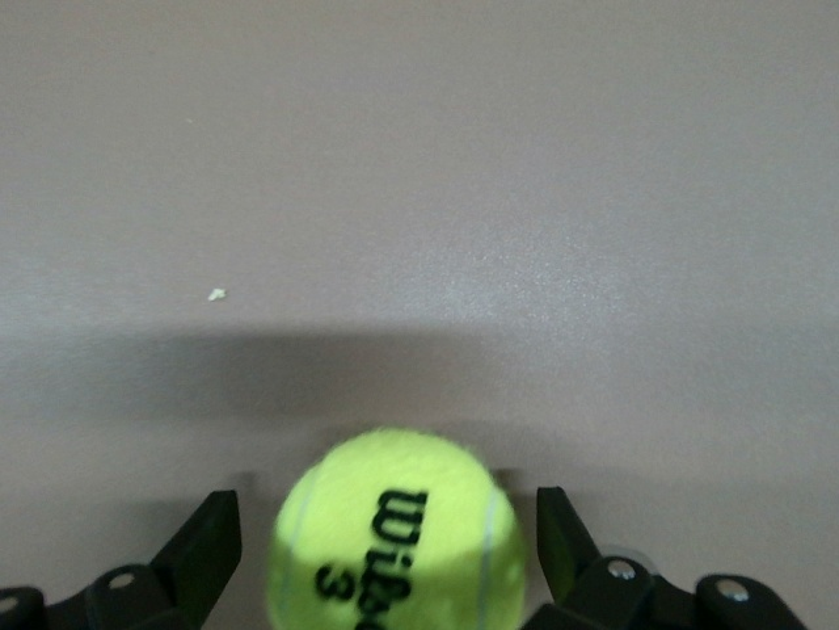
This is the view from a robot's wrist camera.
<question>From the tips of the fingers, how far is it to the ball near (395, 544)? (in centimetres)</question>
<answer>4.1</answer>
